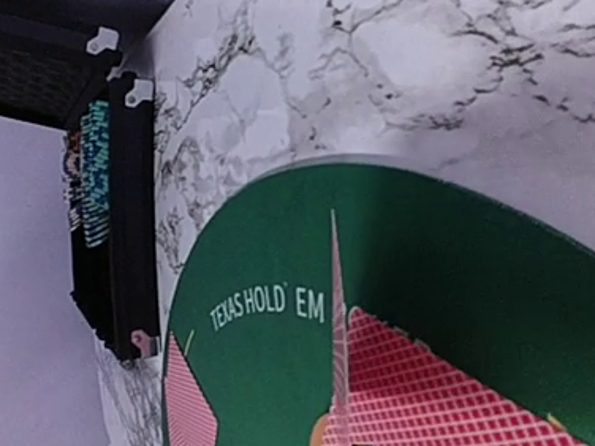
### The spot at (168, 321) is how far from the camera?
~359 mm

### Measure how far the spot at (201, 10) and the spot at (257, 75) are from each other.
~93 mm

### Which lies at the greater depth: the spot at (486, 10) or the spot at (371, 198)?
The spot at (371, 198)

